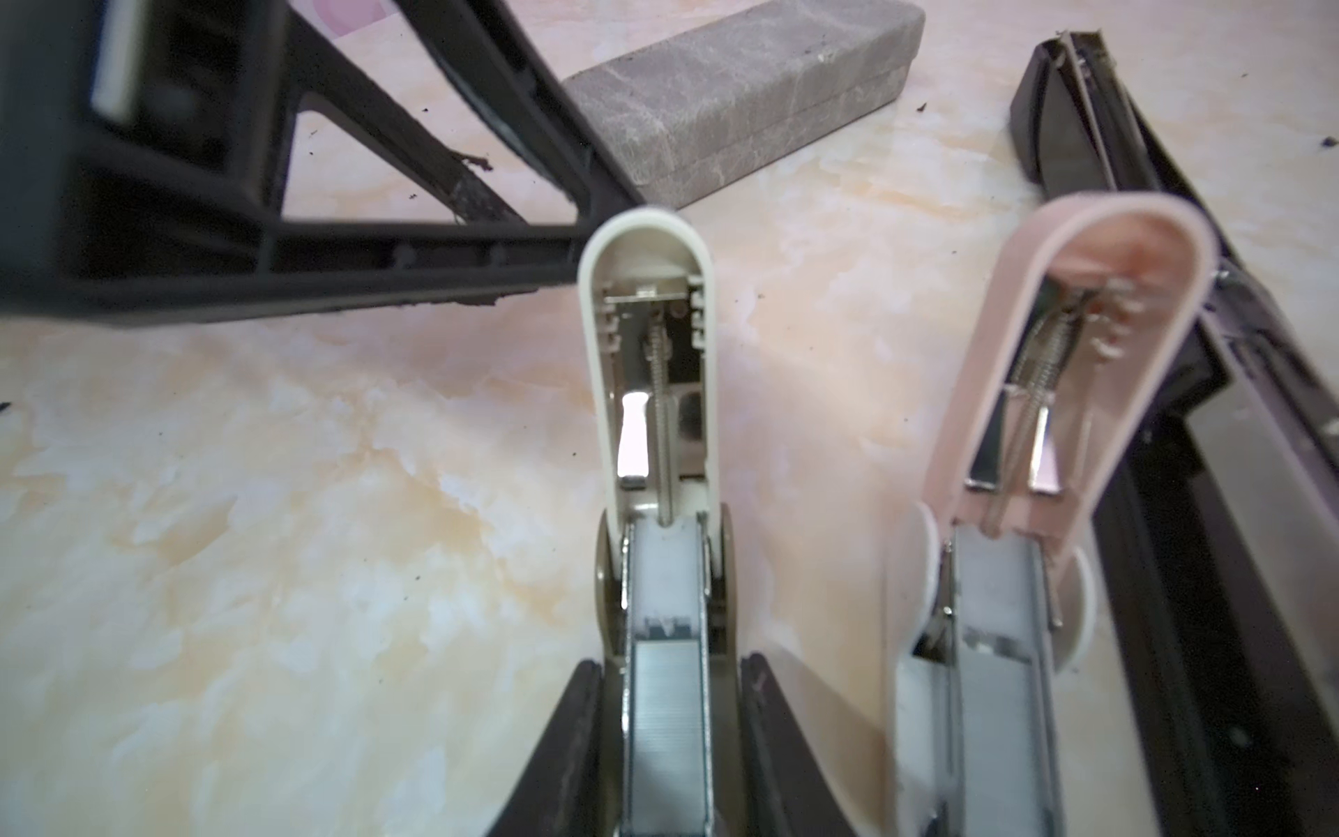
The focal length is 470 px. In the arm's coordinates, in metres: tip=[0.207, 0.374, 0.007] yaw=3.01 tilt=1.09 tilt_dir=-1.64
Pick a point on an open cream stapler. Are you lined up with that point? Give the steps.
Open cream stapler: at (656, 471)
Where the gripper would land if lowered straight down: (660, 686)
Offset right in the image ~ 0.003 m
Offset up in the image ~ 0.030 m
Image right, in the arm's axes = (cos(yaw), sin(yaw)) = (cos(3.01), sin(3.01)) = (-0.991, 0.131)
Image up, in the arm's axes = (-sin(yaw), cos(yaw)) = (-0.131, -0.991)
Move = offset right * image right + offset up * image up = 0.003 * (-0.991, 0.131) + 0.030 * (-0.131, -0.991) = (-0.007, -0.029) m
Target = tip + move = (0.207, 0.374) + (-0.007, -0.029) = (0.200, 0.345) m
Length of the move = sqrt((-0.007)**2 + (-0.029)**2) = 0.030 m
Lined up (within 0.02 m)? 0.030 >= 0.02, so no
